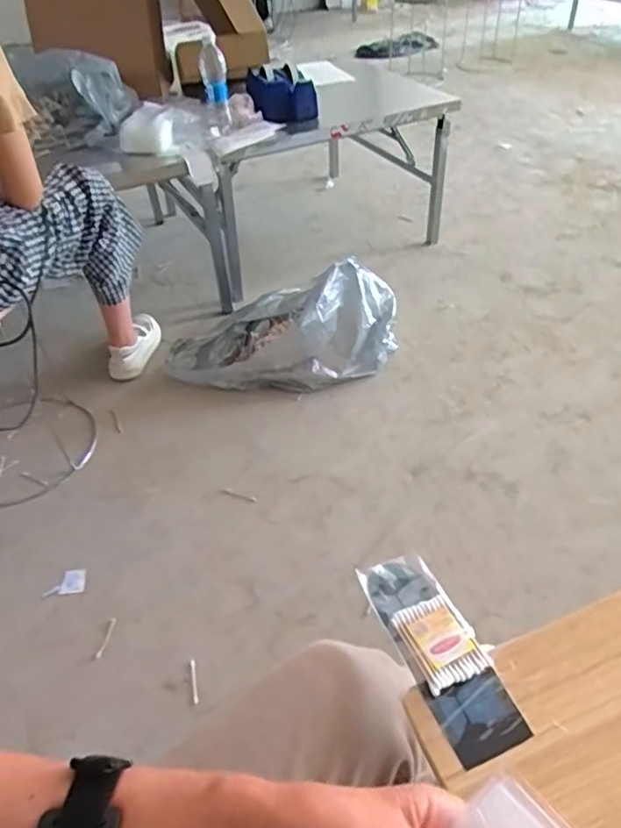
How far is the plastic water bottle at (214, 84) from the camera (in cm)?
153.8
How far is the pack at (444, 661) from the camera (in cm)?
49.3
